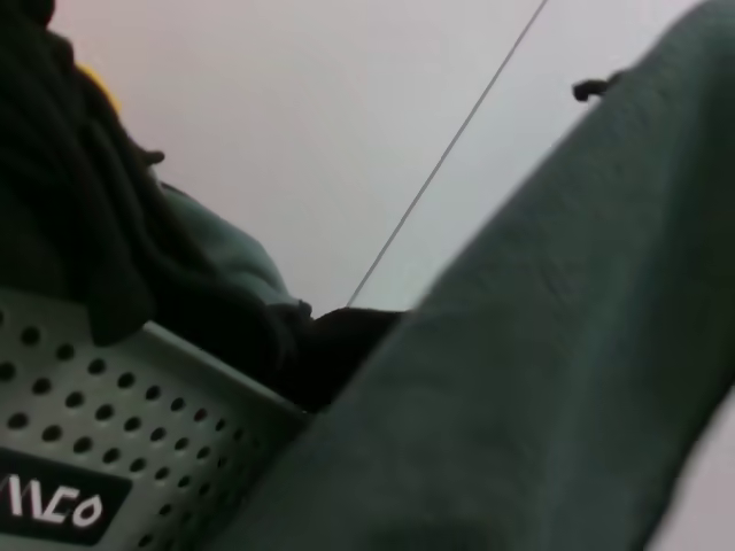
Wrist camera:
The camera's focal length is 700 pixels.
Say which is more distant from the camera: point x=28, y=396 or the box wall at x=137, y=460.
the box wall at x=137, y=460
